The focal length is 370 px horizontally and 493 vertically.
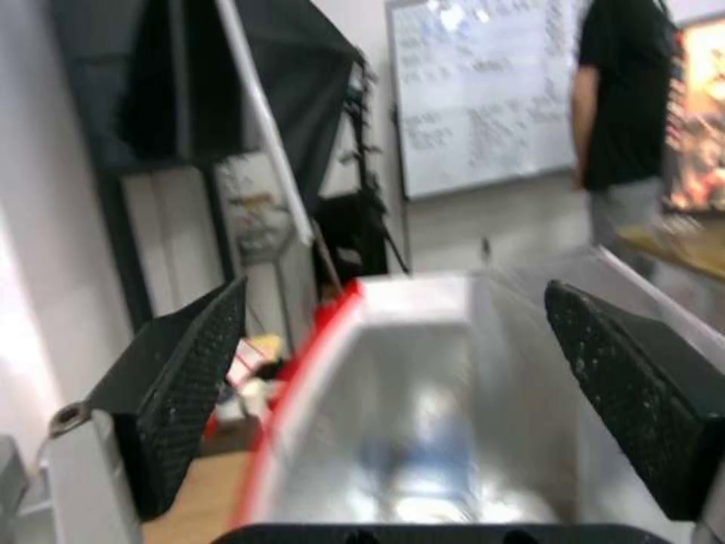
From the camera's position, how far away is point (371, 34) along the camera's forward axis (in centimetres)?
219.9

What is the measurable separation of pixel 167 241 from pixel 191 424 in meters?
0.960

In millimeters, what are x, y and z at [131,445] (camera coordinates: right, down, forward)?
(-43, 24, 67)

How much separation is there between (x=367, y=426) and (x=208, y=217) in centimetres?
97.1

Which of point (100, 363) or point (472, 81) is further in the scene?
point (472, 81)

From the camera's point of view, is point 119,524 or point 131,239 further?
point 131,239

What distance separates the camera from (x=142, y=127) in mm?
683

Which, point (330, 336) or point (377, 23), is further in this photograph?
point (377, 23)

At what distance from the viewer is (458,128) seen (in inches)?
93.12

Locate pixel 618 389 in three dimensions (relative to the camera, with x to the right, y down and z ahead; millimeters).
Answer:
(63, 21, 91)

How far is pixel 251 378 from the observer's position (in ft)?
3.698

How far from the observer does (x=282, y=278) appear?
67.35 inches

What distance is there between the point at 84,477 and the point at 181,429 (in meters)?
0.021

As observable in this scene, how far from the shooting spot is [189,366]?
83 millimetres

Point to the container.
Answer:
(424, 452)

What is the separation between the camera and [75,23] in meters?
0.586

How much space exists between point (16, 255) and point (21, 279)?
3.1 centimetres

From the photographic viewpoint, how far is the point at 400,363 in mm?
309
